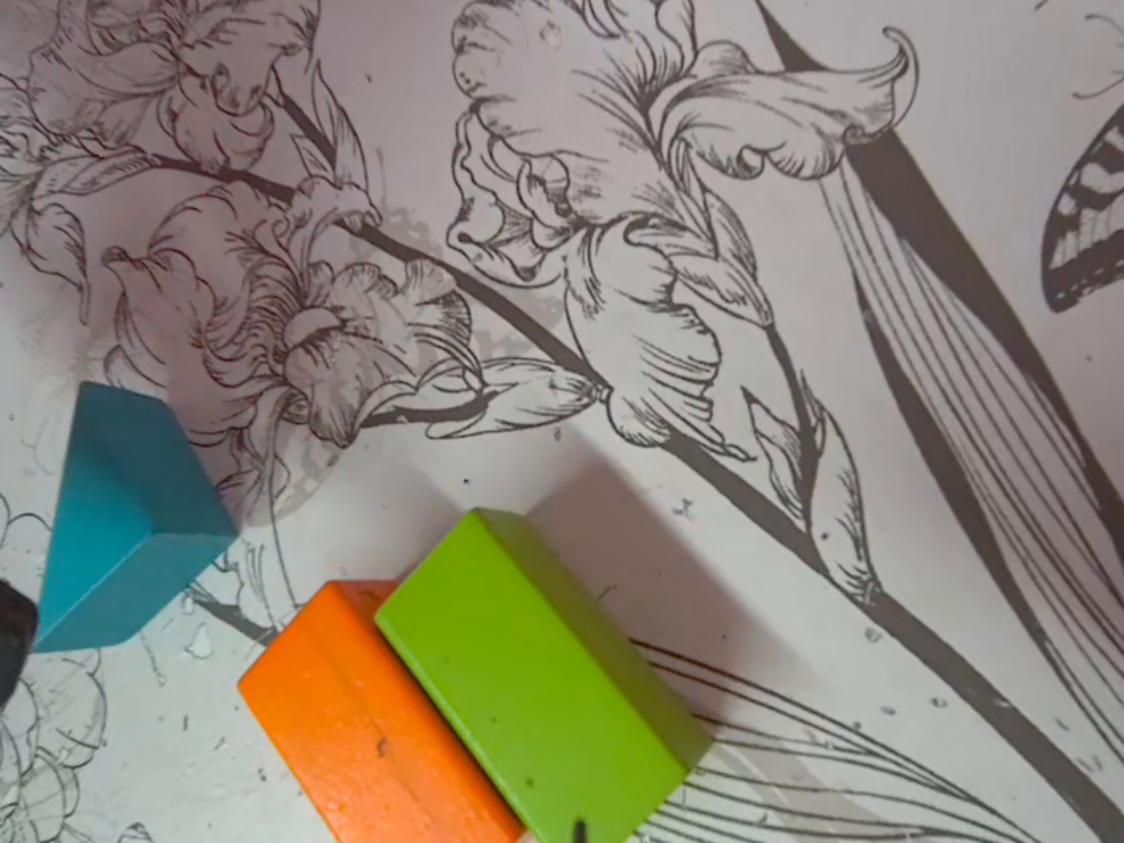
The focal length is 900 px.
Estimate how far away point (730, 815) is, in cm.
18.1
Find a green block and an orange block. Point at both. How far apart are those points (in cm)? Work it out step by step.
Green block: at (581, 737), depth ≈ 16.4 cm
Orange block: at (404, 798), depth ≈ 17.3 cm
Offset across the image ≈ 3.7 cm
Depth offset = 17.3 - 16.4 = 0.9 cm
Straight-line distance = √(offset across the image² + depth offset²) = √(3.7² + 0.9²) = 3.8 cm
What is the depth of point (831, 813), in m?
0.176
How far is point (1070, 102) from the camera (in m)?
0.182
